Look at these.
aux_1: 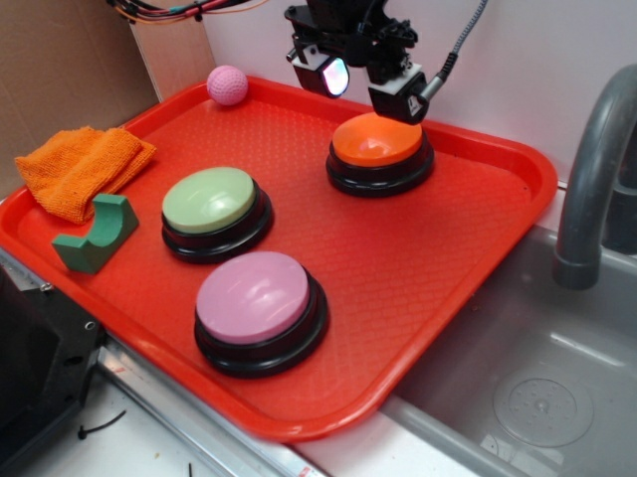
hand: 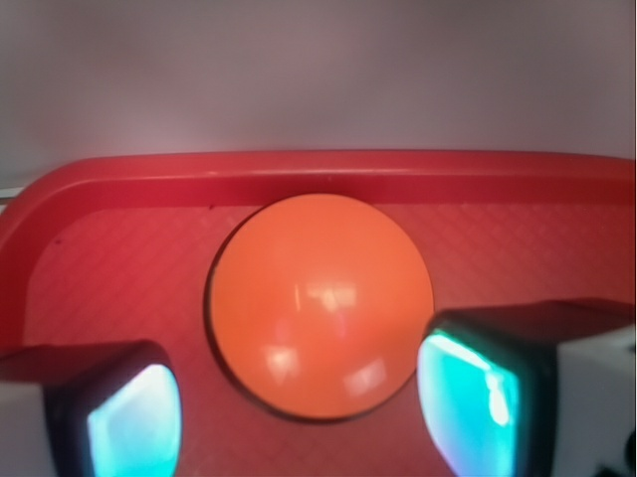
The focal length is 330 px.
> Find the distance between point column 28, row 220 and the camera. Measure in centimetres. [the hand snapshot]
~12.7 centimeters
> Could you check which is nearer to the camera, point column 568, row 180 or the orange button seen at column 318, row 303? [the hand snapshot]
The orange button seen at column 318, row 303
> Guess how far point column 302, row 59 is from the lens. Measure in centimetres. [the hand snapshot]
~10.1 centimeters
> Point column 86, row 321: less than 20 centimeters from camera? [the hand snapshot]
Yes
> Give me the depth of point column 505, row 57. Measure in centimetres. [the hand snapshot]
~9.8 centimeters
